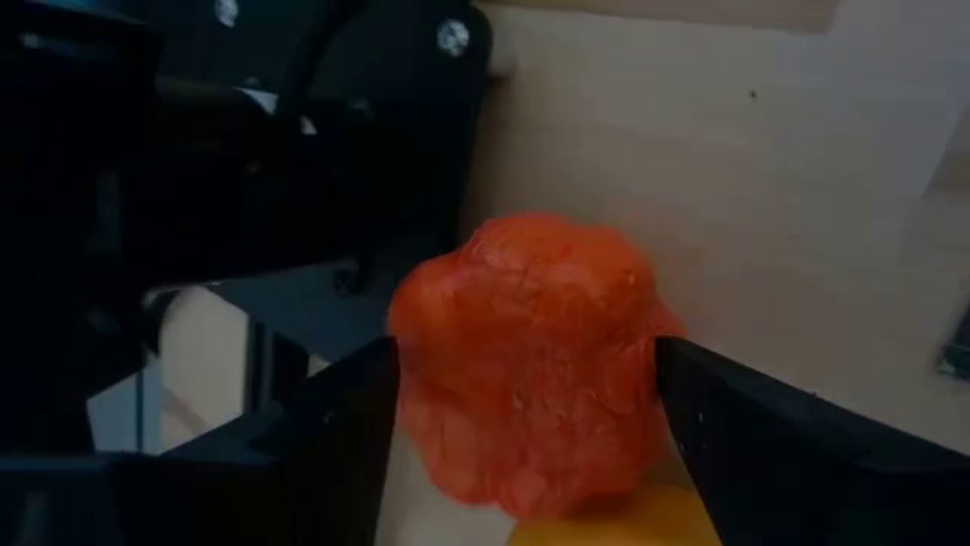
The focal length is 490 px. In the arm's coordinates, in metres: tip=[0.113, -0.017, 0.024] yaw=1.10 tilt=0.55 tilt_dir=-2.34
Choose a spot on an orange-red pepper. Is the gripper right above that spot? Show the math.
Orange-red pepper: pixel (522, 378)
Spot straight below the gripper: (533, 363)
Gap right in the image: about -0.003 m
Gap up in the image: about -0.004 m
Image right, in the arm's axes = (cos(yaw), sin(yaw)) = (cos(1.10), sin(1.10)) = (0.454, 0.891)
Image up, in the arm's axes = (-sin(yaw), cos(yaw)) = (-0.891, 0.454)
Move = gap right * image right + gap up * image up = -0.003 * (0.454, 0.891) + (-0.004) * (-0.891, 0.454) = (0.002, -0.004) m
Target = tip + move = (0.113, -0.017) + (0.002, -0.004) = (0.115, -0.021) m
Distance to move = sqrt(0.002^2 + (-0.004)^2) = 0.004 m
Lined up (within 0.02 m)? 0.004 < 0.02, so yes
